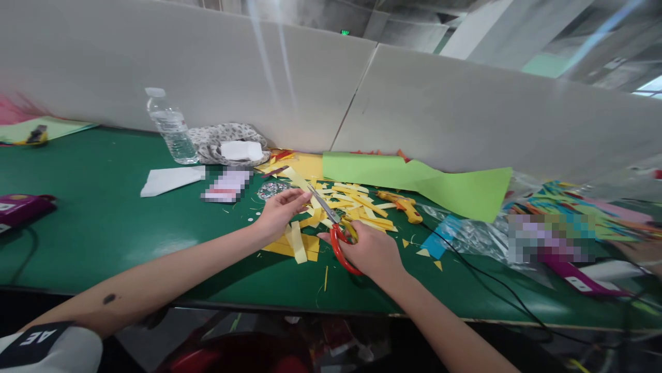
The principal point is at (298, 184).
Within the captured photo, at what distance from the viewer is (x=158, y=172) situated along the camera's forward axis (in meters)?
0.422

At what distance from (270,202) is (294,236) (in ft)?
0.323

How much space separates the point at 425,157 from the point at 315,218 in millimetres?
600

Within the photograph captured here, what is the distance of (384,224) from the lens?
0.367m

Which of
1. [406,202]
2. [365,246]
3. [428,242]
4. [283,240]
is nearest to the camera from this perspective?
[365,246]

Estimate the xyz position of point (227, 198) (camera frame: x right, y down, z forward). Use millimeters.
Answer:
(-149, 38, 342)

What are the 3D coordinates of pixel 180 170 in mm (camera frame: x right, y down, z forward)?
(-317, -51, 436)

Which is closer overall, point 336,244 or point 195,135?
point 336,244

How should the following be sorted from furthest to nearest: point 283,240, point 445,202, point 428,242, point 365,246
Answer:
point 445,202 → point 428,242 → point 283,240 → point 365,246

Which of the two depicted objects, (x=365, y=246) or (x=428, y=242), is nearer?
(x=365, y=246)

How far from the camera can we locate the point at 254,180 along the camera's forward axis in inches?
17.50

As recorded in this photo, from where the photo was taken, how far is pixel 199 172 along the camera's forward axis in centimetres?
43.0

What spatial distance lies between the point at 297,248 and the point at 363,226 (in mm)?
123

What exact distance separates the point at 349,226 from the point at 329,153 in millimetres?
437

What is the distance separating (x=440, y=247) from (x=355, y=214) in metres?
0.195

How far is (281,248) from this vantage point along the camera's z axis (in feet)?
0.953

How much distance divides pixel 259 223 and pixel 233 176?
229mm

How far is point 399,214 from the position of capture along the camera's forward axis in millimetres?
414

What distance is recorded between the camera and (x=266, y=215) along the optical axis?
0.844 feet

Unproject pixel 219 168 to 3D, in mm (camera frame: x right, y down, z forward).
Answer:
(-234, -66, 480)

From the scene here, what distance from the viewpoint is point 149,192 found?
35.9 centimetres

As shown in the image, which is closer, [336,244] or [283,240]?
[336,244]

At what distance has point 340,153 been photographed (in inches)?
25.17
